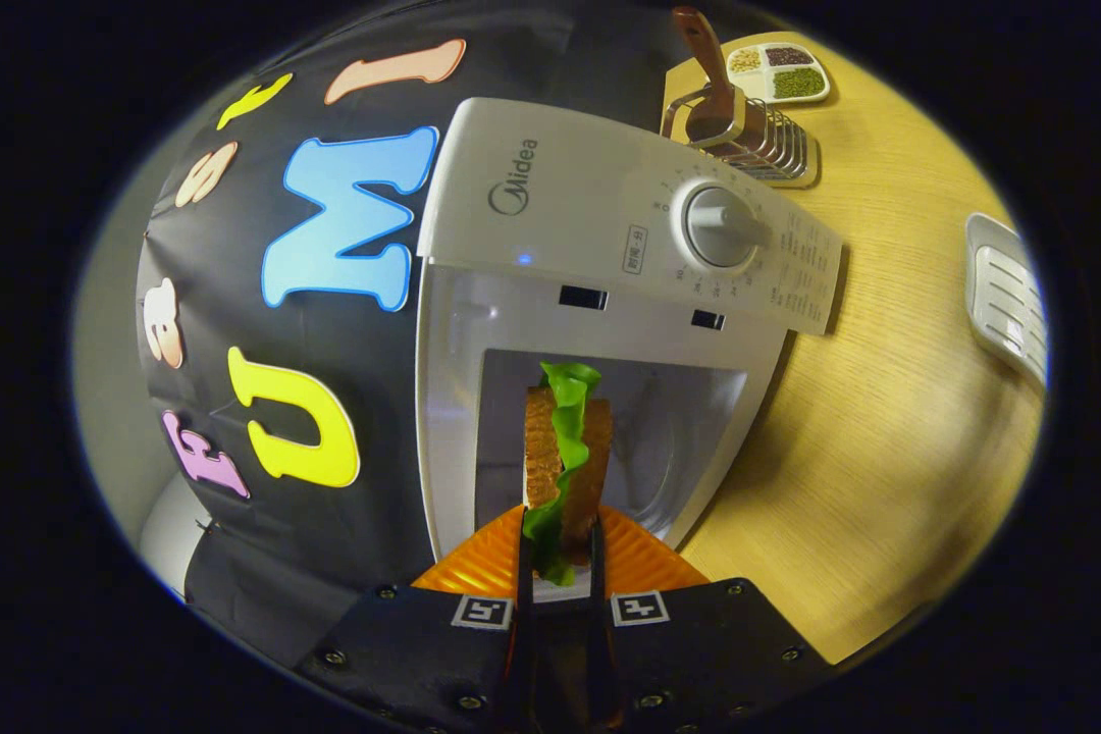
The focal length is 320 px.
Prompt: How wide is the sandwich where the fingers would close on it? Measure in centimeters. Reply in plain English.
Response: Edge to edge, the sandwich spans 3.0cm.

